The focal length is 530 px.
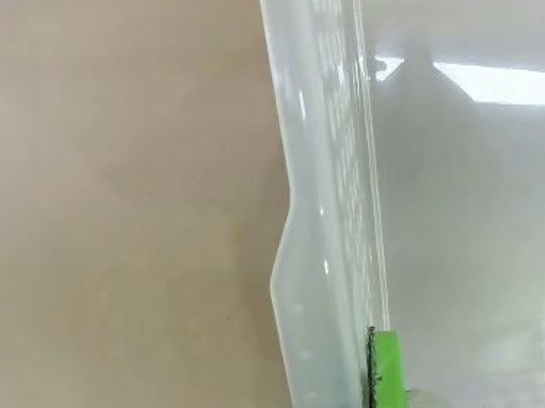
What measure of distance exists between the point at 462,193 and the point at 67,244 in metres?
0.145

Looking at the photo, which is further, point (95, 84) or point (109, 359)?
point (109, 359)

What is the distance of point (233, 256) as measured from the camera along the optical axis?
18.2 centimetres

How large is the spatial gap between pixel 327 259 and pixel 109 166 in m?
0.109

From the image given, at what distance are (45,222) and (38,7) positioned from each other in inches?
3.15

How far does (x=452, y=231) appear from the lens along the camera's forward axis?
0.165 meters

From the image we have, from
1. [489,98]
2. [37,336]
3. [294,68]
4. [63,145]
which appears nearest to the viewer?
[294,68]

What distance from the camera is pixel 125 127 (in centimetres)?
17.4

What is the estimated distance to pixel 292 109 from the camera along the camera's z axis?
9.2 cm

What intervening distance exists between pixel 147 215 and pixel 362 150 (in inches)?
3.07

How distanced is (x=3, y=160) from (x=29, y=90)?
3.1 cm

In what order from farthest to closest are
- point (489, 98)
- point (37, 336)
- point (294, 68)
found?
point (37, 336) > point (489, 98) > point (294, 68)

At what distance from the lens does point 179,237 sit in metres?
0.183

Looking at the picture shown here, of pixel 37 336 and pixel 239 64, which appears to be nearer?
pixel 239 64

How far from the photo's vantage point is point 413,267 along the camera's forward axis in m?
0.171

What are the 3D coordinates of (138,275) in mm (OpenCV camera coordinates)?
(-50, 26, 191)

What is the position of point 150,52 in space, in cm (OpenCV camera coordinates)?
(-4.0, -4.9, 16.4)

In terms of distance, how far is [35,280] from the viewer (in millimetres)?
203

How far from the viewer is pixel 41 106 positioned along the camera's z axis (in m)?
0.177

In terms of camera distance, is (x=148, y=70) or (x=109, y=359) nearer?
(x=148, y=70)

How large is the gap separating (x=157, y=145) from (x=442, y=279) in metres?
0.106

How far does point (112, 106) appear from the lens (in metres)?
0.172

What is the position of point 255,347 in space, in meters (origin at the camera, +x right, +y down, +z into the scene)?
(-0.007, 0.054, 0.193)
